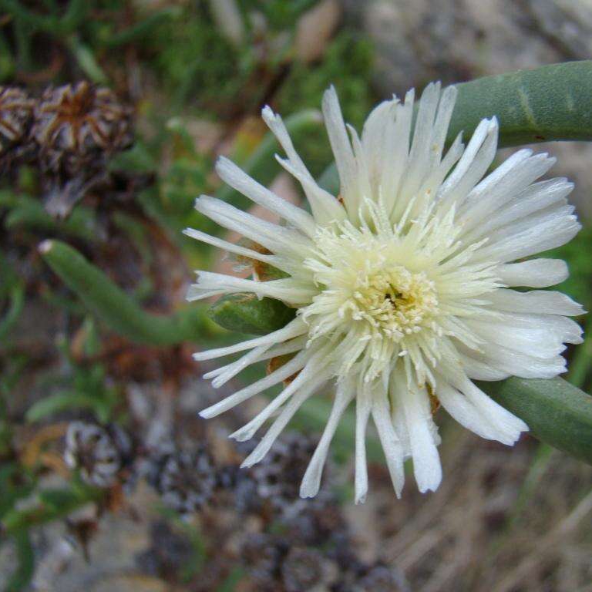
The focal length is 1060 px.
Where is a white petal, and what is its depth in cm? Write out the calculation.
Pixel: (247, 285)
Endpoints: (189, 287), (315, 293)
Apparent span = √((315 - 189)² + (293 - 287)²) = 126 px
Real span ≈ 1.2 cm
Distance from the camera = focal length · real span / apparent span = 1060 · 1.2 / 126 = 10.1 cm
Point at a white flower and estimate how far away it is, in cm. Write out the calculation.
Pixel: (401, 283)
Endpoints: (246, 465), (495, 122)
Apparent span = √((495 - 246)² + (465 - 122)²) = 424 px
Real span ≈ 4.3 cm
Distance from the camera = focal length · real span / apparent span = 1060 · 4.3 / 424 = 10.8 cm
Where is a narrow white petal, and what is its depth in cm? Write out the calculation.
Pixel: (341, 149)
Endpoints: (329, 87), (354, 213)
Apparent span = √((354 - 329)² + (213 - 87)²) = 128 px
Real span ≈ 1.3 cm
Distance from the camera = focal length · real span / apparent span = 1060 · 1.3 / 128 = 10.8 cm
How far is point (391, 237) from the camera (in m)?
0.11
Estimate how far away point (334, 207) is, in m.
0.11
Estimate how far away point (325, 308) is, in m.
0.10
